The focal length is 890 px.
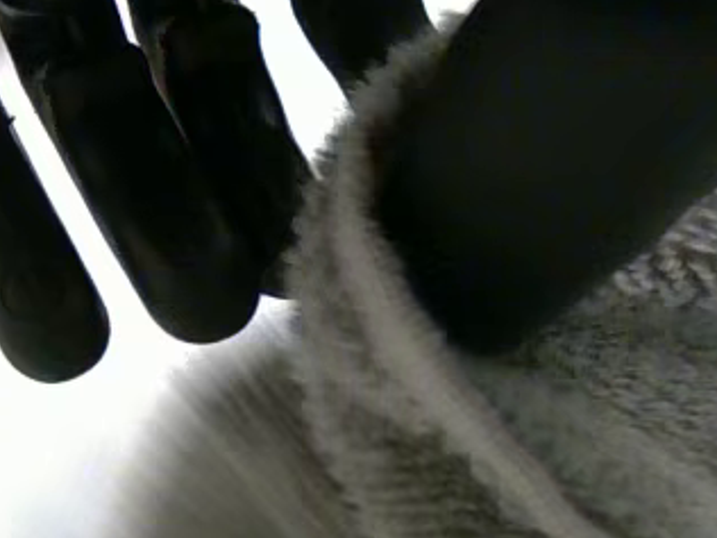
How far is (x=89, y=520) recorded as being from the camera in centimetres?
24.9

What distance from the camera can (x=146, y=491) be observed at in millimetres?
252

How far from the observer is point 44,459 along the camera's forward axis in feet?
0.90

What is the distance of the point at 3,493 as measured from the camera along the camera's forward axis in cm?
27.0
